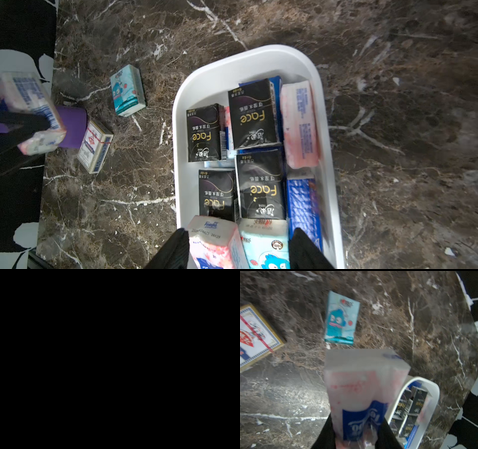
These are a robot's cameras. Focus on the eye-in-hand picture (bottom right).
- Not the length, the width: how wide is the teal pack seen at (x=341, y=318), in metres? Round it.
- About 0.05 metres.
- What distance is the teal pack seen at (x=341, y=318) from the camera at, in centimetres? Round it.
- About 17 centimetres.
